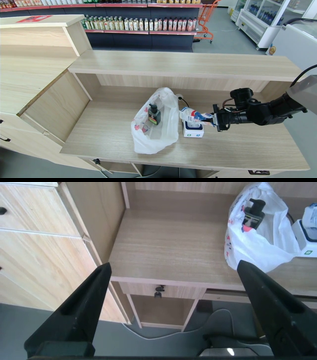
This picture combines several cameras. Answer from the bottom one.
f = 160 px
the bag at 257,236 camera distance - 40 centimeters
the spot at pixel 143,221 camera distance - 62 centimeters
the spot at pixel 228,286 camera distance - 48 centimeters
the spot at pixel 172,338 camera distance - 107 centimeters
the spot at pixel 245,250 camera distance - 43 centimeters
the spot at pixel 22,257 camera distance - 55 centimeters
